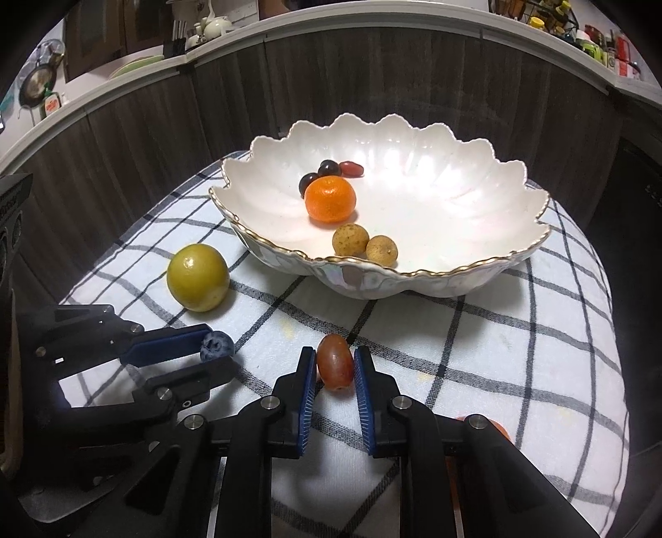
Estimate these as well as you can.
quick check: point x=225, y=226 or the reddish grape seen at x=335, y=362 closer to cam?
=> the reddish grape seen at x=335, y=362
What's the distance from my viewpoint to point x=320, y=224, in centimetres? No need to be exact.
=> 22 cm
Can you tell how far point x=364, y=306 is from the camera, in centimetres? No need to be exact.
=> 17 cm
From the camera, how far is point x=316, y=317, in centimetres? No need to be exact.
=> 17 cm
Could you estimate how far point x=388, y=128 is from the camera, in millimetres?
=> 278 mm
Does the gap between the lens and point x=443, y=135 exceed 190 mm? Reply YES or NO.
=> YES
